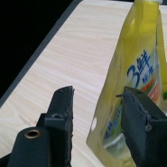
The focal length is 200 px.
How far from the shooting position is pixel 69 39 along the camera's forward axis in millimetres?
470

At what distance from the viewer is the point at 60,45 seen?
47.0 cm

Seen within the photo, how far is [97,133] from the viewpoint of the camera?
13.3 centimetres

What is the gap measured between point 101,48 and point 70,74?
0.085 m

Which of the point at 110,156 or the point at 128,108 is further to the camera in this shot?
the point at 110,156

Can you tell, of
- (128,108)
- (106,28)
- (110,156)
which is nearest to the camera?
(128,108)

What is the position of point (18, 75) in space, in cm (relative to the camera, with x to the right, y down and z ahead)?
(-42.2, -5.3, 126.2)

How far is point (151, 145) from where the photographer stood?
0.246 ft

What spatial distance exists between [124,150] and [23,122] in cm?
28.2

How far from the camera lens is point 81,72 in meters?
0.404

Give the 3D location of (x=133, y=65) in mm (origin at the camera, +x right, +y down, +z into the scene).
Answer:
(37, -13, 148)

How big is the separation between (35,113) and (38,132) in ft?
1.113

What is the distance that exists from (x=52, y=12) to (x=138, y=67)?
125.8 centimetres

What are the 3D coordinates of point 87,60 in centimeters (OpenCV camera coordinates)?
(0.7, -4.7, 41.4)

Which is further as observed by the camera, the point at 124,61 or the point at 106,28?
the point at 106,28

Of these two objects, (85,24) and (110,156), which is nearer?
(110,156)

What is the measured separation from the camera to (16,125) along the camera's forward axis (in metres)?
0.396

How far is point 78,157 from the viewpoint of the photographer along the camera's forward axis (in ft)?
1.037

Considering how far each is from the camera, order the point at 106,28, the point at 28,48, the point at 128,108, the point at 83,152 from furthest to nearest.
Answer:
1. the point at 28,48
2. the point at 106,28
3. the point at 83,152
4. the point at 128,108

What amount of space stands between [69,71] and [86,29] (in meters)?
0.119

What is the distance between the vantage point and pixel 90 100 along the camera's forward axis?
0.362 metres

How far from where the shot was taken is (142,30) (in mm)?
141

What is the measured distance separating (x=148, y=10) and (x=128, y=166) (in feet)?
0.459
